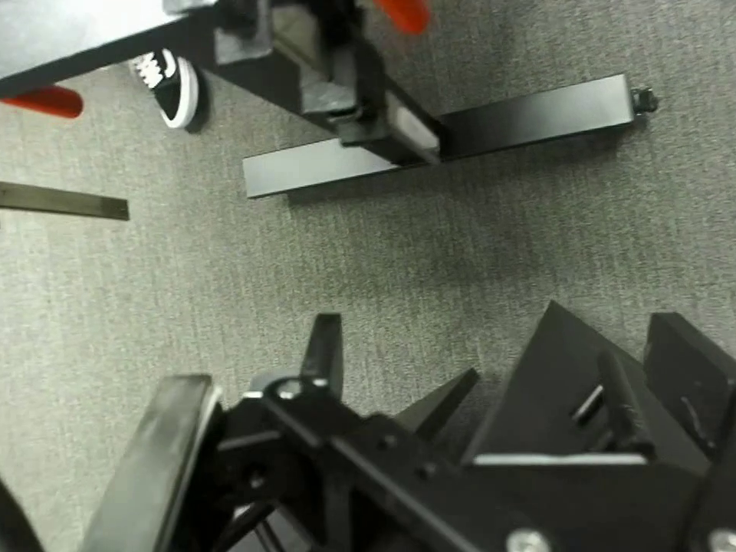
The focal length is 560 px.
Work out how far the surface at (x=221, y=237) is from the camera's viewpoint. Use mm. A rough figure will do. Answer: About 1090 mm.
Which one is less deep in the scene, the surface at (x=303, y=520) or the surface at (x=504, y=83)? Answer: The surface at (x=303, y=520).
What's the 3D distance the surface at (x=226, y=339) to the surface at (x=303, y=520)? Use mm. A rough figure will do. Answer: About 1016 mm.
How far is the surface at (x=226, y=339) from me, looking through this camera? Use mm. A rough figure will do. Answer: About 1090 mm.
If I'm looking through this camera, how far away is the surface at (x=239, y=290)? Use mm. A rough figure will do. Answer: About 1077 mm.
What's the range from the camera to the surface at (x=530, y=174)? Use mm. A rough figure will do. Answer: About 878 mm.
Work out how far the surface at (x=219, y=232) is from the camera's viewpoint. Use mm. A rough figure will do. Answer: About 1091 mm.
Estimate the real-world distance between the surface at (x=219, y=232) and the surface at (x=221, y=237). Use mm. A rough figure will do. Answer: About 9 mm.
